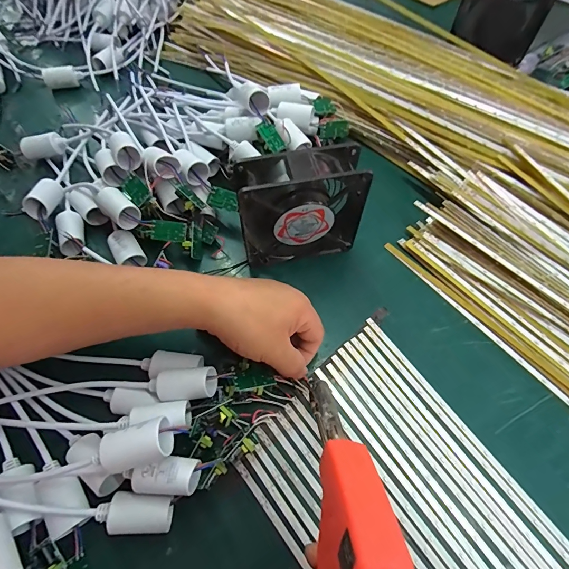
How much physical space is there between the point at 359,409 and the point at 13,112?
0.66m

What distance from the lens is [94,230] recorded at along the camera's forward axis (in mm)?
428

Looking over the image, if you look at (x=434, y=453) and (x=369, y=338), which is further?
(x=369, y=338)

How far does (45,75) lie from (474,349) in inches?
28.29

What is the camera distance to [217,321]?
0.877ft

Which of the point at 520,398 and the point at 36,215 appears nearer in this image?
the point at 520,398

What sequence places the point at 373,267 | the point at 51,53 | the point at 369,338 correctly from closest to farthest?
the point at 369,338
the point at 373,267
the point at 51,53

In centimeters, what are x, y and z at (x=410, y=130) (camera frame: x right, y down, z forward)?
(16.1, -19.7, 46.2)

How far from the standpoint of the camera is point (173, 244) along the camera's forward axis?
391 mm

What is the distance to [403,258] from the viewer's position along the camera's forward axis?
0.41m

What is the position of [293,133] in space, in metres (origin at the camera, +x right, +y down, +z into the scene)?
(0.011, -0.184, 0.442)

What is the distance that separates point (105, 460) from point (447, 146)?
48.2cm

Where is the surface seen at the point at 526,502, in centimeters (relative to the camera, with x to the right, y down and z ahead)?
(19.7, 17.7, 29.5)

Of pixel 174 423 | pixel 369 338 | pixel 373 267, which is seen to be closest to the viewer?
pixel 174 423

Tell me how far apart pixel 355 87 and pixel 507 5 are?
0.920 feet

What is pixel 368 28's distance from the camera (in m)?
0.58

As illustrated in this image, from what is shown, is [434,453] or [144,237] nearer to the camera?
[434,453]

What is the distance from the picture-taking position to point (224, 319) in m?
0.27

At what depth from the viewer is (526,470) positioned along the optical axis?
0.31 metres

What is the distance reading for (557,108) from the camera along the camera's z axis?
492 mm

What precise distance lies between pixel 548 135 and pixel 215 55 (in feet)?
1.58

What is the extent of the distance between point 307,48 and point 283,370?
0.49m

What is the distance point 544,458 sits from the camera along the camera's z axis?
1.020 ft
